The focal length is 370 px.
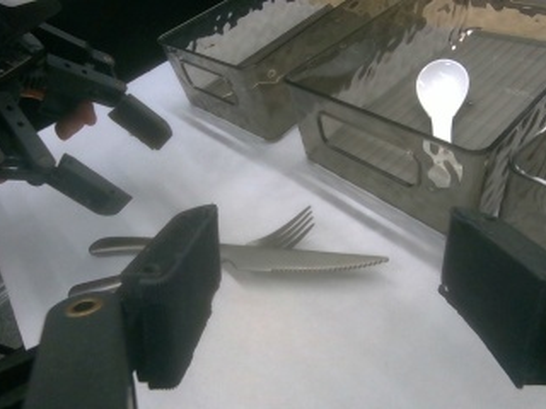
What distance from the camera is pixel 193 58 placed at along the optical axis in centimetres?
34.4

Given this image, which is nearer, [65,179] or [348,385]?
[348,385]

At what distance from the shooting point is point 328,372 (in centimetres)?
19.7

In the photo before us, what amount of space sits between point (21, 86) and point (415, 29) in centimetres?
31.4

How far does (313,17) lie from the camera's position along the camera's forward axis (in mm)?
497

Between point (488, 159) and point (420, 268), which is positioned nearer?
point (488, 159)

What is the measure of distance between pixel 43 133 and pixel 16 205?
0.128 metres

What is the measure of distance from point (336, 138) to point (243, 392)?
21.0cm

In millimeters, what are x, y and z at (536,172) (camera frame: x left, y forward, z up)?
(-138, 184, 17)

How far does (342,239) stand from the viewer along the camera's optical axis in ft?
0.829

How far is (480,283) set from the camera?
0.080 meters

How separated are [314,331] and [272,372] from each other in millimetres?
33

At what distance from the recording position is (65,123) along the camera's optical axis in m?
0.270

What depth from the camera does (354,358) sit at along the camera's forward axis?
0.649ft

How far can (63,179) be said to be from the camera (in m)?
0.213

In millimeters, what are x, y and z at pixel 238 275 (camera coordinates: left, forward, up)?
(23, 255, -48)

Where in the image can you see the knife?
(296, 258)

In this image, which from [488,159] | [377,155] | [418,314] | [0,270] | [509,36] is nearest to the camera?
[488,159]
